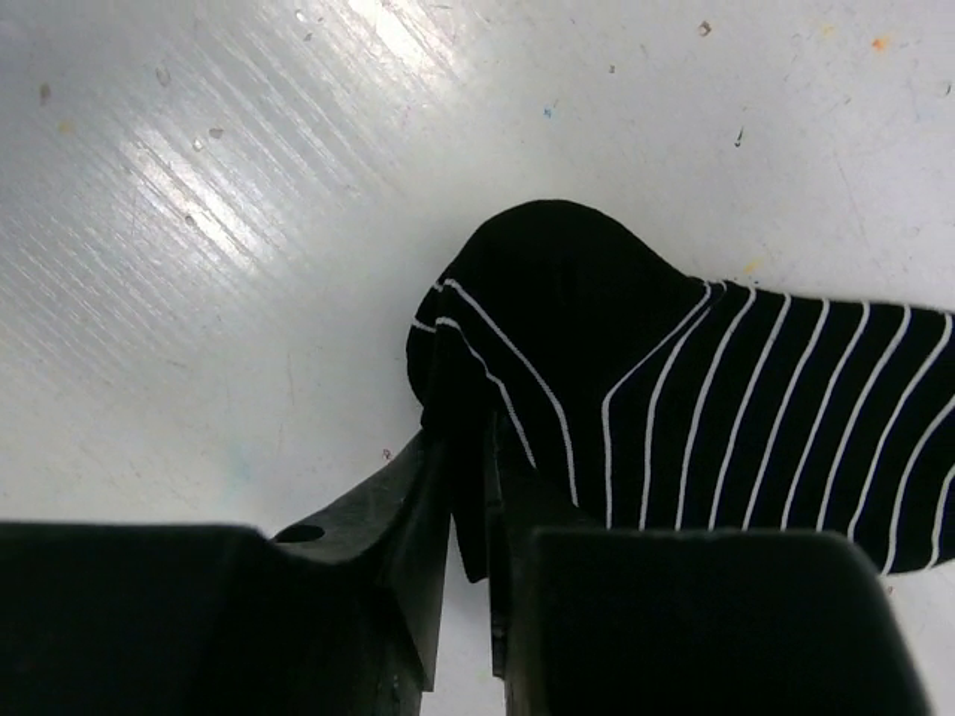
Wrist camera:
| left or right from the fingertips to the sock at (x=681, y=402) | right |
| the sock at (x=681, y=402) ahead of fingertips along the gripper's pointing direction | 7 mm |
